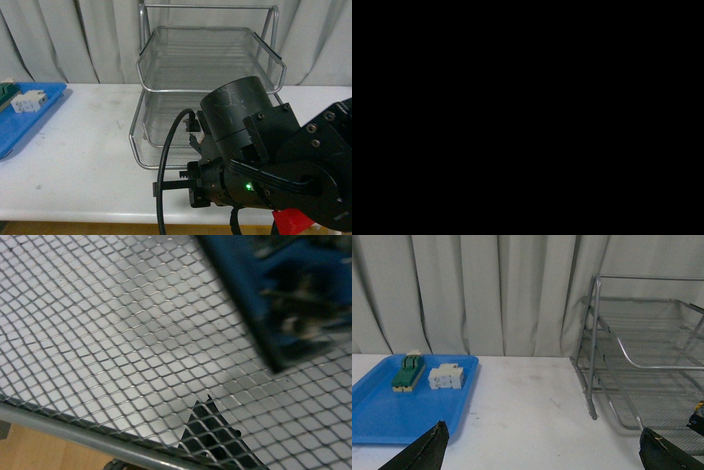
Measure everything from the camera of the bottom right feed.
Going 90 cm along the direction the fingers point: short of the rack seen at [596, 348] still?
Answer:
No.
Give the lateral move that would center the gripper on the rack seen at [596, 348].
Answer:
16.0 cm to the right, approximately.
